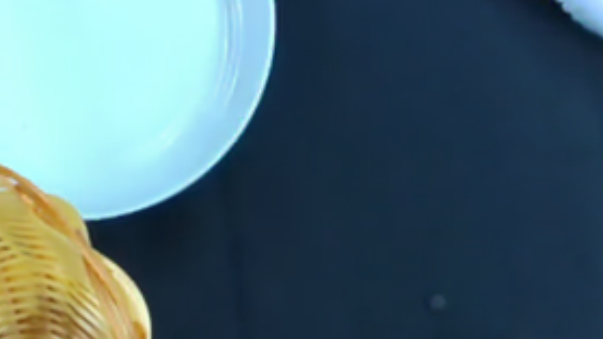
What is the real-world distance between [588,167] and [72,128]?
0.28 m

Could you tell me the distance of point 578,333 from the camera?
53.0 centimetres

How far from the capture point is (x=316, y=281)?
0.50 metres

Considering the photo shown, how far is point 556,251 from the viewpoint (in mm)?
534

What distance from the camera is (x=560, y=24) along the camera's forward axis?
1.816 feet

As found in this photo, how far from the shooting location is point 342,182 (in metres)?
0.51

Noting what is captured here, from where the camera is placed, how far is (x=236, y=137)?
1.540ft

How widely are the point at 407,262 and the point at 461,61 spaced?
0.11m

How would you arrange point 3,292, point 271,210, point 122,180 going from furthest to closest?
point 271,210
point 122,180
point 3,292

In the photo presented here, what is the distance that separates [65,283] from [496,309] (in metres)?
0.34

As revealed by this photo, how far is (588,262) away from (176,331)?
0.22 metres

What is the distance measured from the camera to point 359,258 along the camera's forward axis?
1.661ft

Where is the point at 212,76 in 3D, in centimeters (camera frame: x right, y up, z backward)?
(-4.4, 4.6, -48.8)

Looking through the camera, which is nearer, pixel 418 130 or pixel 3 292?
pixel 3 292

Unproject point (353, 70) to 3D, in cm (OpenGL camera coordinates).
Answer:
(2.6, 5.1, -52.0)

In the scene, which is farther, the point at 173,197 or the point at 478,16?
the point at 478,16

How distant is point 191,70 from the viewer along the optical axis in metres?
0.49

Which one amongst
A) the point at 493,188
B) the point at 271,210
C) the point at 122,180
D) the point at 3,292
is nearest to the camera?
the point at 3,292

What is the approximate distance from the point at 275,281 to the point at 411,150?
10.1 cm

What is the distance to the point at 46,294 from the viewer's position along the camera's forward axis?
8.75 inches

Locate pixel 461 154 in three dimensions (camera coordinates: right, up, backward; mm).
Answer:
(83, 7, -528)

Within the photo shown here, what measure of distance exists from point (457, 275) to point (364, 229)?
55mm

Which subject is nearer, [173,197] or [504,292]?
[173,197]
